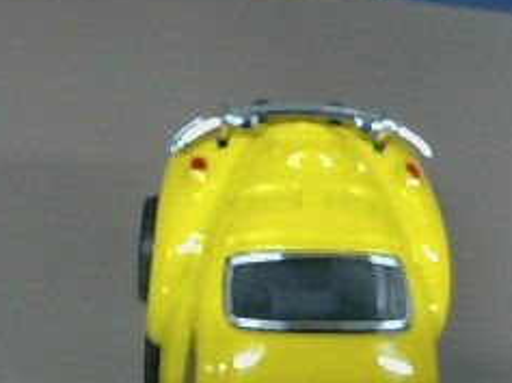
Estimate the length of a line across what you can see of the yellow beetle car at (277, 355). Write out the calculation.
Real size ≈ 4.0 cm
Edge pixels: (156, 355), (435, 355)
Size in pixels = 435 - 156 = 279 px
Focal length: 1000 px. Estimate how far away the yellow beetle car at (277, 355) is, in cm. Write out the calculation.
Distance from the camera = focal length · real size / size in pixels = 1000 · 4.0 / 279 = 14.3 cm
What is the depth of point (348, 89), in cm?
20.3
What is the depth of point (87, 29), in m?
0.196
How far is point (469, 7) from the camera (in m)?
0.204
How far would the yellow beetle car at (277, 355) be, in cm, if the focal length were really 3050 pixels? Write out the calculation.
Distance from the camera = focal length · real size / size in pixels = 3050 · 4.0 / 279 = 43.7 cm
